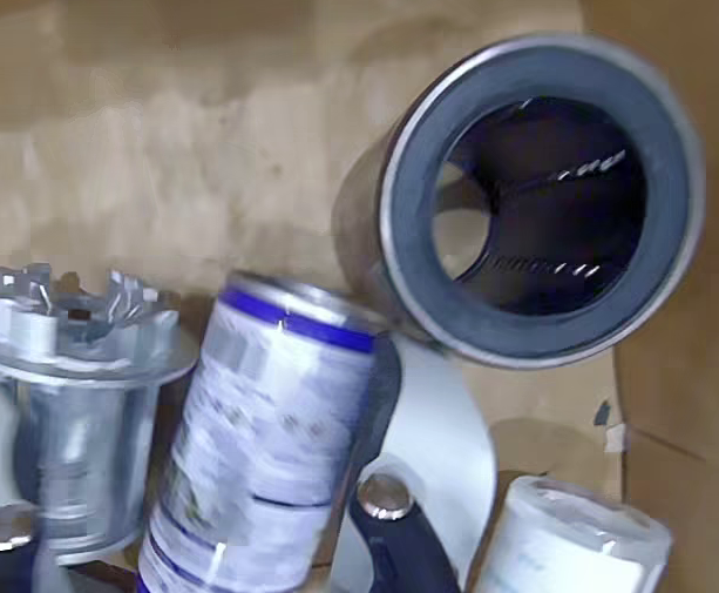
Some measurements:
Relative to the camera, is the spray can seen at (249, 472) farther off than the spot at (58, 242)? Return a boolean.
False
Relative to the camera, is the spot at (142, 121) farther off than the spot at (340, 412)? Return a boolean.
True
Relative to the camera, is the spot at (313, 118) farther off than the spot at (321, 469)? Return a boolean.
True
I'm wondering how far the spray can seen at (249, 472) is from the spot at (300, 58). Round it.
11cm
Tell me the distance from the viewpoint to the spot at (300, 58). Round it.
16cm
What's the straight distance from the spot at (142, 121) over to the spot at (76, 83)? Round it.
2cm
